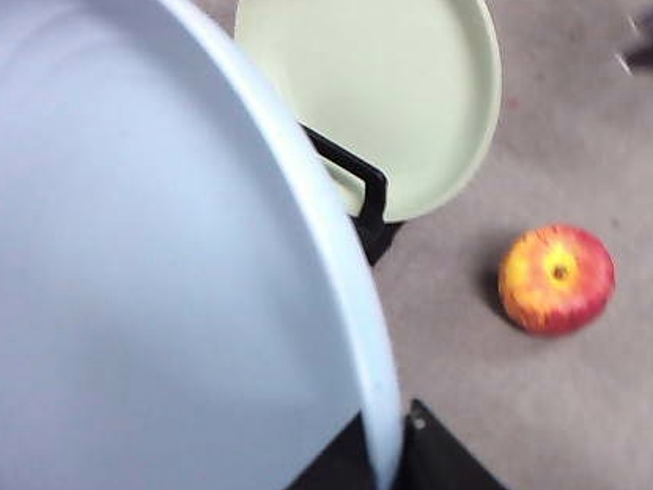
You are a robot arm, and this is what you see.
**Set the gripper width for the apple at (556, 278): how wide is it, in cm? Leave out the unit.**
7.1

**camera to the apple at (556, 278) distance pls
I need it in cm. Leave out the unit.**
44.8

